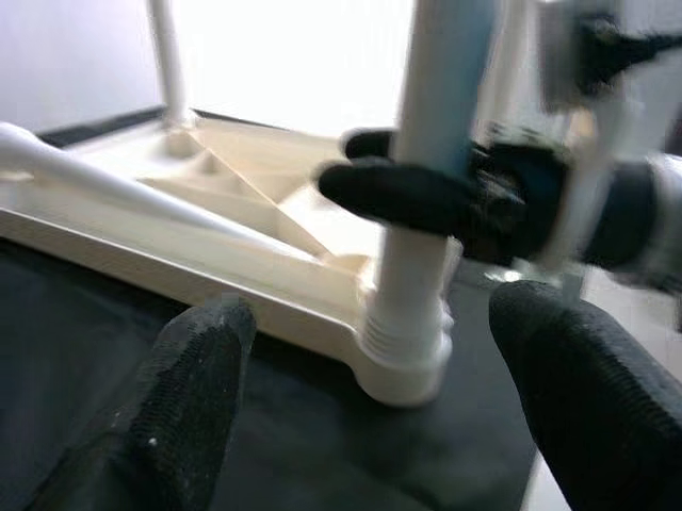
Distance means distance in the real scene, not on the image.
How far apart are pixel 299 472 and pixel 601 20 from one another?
0.810 feet

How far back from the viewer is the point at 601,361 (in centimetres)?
6.6

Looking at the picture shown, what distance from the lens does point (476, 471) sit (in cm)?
24.2

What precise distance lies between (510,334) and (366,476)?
0.181 m

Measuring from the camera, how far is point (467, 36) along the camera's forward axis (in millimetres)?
174

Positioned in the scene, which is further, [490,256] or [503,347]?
[490,256]

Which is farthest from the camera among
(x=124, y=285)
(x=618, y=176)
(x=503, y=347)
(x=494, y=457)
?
(x=124, y=285)

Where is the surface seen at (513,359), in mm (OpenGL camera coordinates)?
(35, -22, -91)

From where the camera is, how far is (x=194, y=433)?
0.216 ft

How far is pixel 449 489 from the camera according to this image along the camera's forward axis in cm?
23.3

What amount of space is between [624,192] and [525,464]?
159 millimetres

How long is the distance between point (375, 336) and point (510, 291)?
0.550 feet

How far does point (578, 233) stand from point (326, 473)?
0.581ft

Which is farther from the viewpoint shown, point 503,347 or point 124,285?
point 124,285

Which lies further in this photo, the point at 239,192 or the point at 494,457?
the point at 239,192

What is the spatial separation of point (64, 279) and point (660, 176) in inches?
16.50

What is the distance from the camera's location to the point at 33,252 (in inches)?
15.86

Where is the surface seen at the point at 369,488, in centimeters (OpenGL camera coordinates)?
(1.4, -12.4, -23.3)

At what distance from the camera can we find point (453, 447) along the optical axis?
0.254 meters

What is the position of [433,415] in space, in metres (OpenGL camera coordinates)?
(0.056, -0.100, -0.273)

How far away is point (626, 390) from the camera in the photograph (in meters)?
0.061

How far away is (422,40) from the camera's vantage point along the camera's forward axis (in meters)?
0.183

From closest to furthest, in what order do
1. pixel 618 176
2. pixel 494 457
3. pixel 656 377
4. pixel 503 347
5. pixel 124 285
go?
pixel 656 377, pixel 503 347, pixel 618 176, pixel 494 457, pixel 124 285
